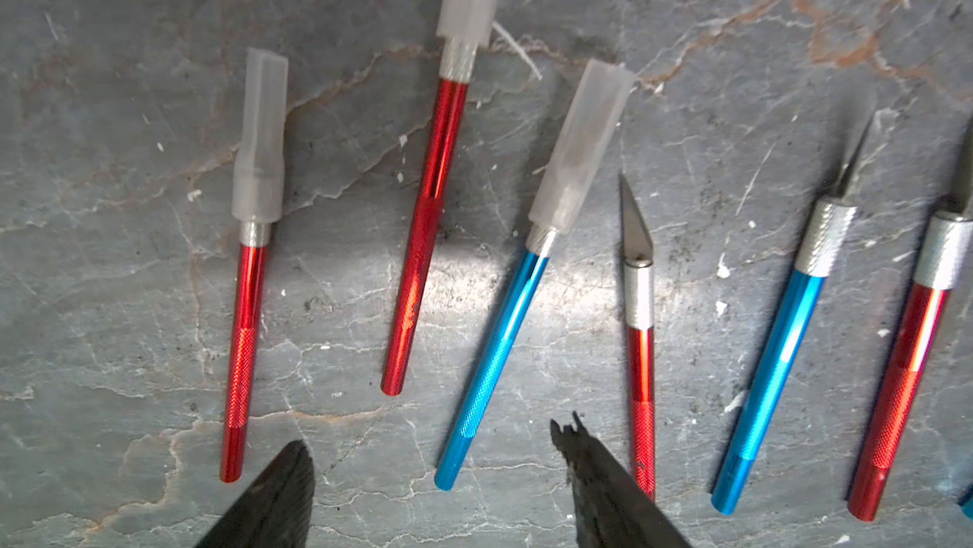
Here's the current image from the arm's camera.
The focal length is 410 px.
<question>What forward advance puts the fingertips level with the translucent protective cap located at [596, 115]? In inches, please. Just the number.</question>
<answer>1.5</answer>
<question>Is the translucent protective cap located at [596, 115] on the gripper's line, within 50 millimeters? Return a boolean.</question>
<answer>false</answer>
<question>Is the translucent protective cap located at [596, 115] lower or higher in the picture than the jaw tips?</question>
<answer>higher</answer>
